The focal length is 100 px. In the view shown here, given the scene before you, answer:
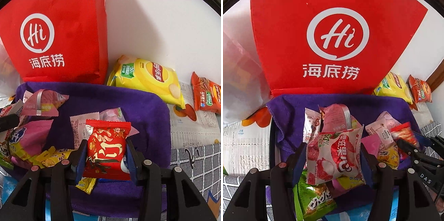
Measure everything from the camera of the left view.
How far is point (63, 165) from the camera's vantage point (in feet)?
0.222

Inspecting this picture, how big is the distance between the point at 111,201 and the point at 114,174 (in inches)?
2.76

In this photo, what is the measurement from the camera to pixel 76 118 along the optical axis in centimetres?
17.1

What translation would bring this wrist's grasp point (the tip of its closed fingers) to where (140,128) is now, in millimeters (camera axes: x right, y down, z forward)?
(56, -12, 47)

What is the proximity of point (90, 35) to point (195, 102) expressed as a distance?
29.7 centimetres

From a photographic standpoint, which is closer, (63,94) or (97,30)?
(97,30)

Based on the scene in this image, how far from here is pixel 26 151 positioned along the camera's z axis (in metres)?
0.096

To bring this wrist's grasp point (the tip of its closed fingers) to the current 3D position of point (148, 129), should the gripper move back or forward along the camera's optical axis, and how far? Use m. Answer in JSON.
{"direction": "forward", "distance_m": 0.040}

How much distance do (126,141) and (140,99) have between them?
0.104 m

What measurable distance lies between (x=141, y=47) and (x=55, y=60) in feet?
0.663

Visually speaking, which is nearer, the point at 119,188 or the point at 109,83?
the point at 119,188

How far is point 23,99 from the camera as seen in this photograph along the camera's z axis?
16.1 cm

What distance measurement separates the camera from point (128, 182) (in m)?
0.126

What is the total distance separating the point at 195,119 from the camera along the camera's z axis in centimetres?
20.6

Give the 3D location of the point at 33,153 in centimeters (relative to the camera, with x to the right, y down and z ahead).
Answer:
(-10.6, 5.9, 10.6)

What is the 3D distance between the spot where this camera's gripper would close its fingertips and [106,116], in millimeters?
58

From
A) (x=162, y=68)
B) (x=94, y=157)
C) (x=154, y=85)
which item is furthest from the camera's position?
(x=162, y=68)

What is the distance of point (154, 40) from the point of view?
19.8 cm

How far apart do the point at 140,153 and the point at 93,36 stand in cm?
15.4

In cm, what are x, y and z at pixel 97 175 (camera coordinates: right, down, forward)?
(-1.3, 6.7, 9.2)

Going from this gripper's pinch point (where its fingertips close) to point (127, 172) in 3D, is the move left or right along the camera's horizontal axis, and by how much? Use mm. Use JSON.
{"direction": "right", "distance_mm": 21}

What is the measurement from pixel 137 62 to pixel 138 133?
16.2cm

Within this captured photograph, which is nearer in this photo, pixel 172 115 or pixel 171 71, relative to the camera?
pixel 172 115

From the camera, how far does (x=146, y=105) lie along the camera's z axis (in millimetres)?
185

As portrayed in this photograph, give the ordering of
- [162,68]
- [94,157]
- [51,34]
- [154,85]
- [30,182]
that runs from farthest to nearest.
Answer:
[162,68] → [154,85] → [51,34] → [94,157] → [30,182]

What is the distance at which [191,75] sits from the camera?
0.251 metres

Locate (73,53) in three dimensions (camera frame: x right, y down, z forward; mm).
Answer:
(-59, -95, 145)
